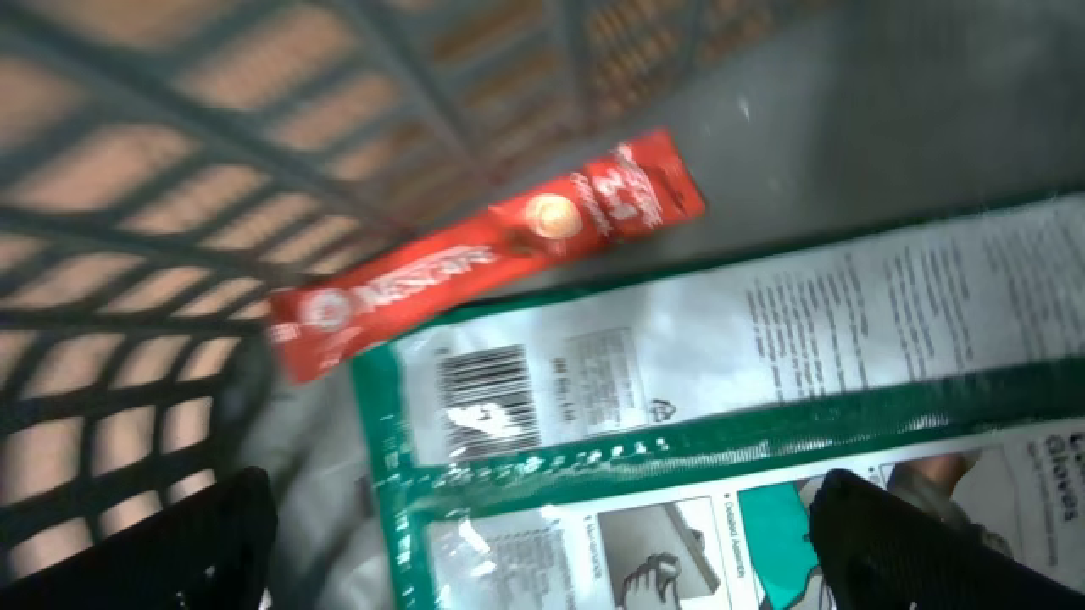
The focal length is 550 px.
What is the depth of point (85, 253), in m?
0.118
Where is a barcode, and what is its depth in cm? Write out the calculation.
Location: (492, 422)
Opposite edges: (478, 351), (496, 453)
Apparent span = √((496 − 478)² + (453 − 351)²) = 104 px
True span ≈ 3.7 cm
Depth = focal length × true span / apparent span = 550 × 3.7 / 104 = 19.6 cm
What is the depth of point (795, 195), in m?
0.202
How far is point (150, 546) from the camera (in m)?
0.067
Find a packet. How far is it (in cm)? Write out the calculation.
Location: (607, 204)
Opposite edges: (275, 342), (684, 169)
Apparent span = √((684 − 275)² + (342 − 169)²) = 444 px
True span ≈ 15.8 cm
Depth = focal length × true span / apparent span = 550 × 15.8 / 444 = 19.6 cm
